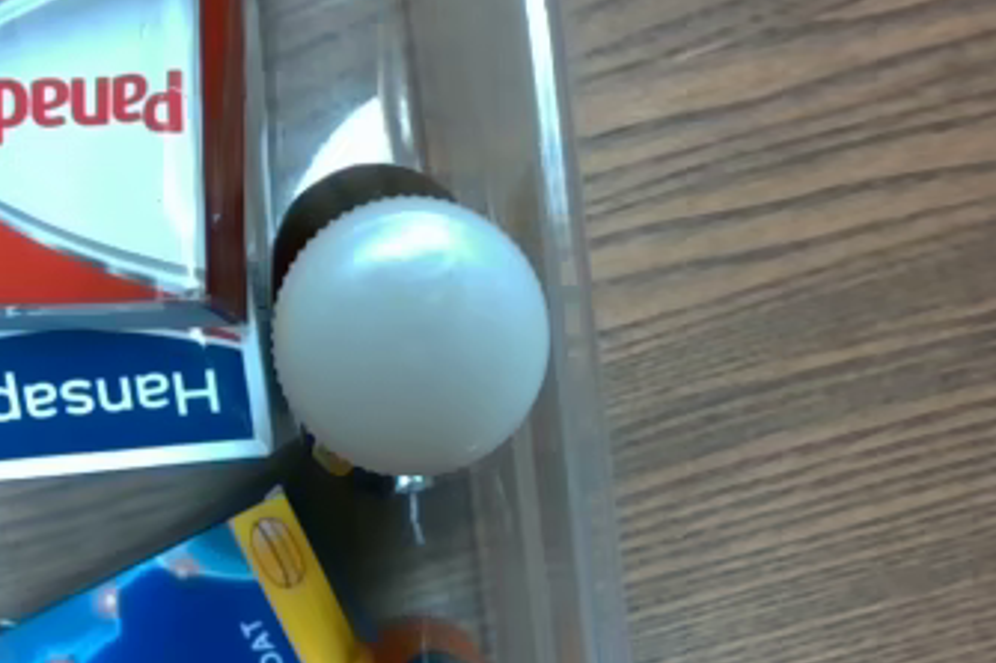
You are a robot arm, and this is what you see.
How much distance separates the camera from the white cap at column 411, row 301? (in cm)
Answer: 9.9 centimeters
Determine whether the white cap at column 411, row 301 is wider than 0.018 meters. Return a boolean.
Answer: True
